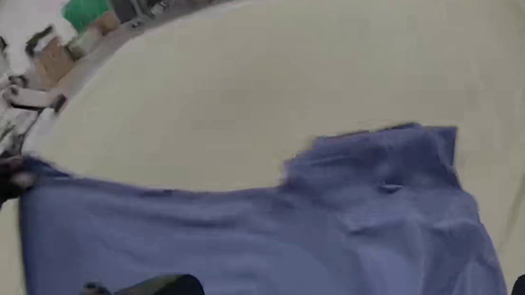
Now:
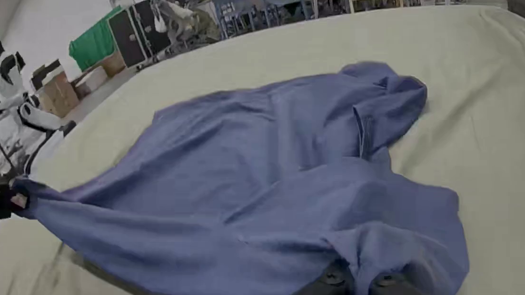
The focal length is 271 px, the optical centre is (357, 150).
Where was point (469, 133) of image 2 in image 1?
out of view
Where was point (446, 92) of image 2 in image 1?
[497, 155]
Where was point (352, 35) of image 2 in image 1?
[361, 16]
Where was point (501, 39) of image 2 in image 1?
out of view
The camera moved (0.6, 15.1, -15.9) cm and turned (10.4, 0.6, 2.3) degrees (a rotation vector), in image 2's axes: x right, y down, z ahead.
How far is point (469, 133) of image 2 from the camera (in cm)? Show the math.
Match in image 1: out of view, so can't triangulate
Depth by eye ≈ 34.6 cm
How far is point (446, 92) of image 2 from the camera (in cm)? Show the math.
Match in image 1: (497, 155)
Lens distortion: too large to triangulate
Depth by eye ≈ 43.9 cm
